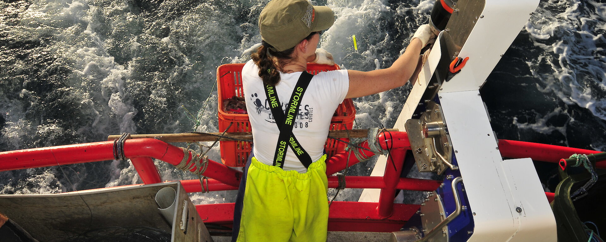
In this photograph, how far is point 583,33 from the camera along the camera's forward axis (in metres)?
5.83

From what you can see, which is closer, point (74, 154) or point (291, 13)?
point (291, 13)

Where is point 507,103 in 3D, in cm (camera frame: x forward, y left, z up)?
(506, -277, 24)

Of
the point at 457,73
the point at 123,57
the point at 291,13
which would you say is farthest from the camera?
the point at 123,57

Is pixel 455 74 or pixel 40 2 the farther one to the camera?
pixel 40 2

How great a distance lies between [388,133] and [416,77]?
20.9 inches

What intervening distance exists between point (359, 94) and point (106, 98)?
14.0 feet

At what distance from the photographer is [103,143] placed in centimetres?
220

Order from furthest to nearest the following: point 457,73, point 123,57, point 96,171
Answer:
point 123,57
point 96,171
point 457,73

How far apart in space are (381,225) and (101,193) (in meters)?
2.09

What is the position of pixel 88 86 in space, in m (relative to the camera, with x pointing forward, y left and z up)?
(5.12, 2.94, 0.47)

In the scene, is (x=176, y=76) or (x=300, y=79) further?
(x=176, y=76)

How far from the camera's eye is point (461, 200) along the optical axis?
1.94 meters

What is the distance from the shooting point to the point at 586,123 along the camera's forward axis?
16.1ft

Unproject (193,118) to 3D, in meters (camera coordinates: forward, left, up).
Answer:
(4.88, 1.42, 0.04)

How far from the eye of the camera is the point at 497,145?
2006 mm

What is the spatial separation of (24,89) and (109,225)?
3.93 metres

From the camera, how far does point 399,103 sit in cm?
515

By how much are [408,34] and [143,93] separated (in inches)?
159

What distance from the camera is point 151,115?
194 inches

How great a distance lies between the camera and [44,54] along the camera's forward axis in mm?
5496

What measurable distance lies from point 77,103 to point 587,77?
709 cm

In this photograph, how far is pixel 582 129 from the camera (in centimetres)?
486
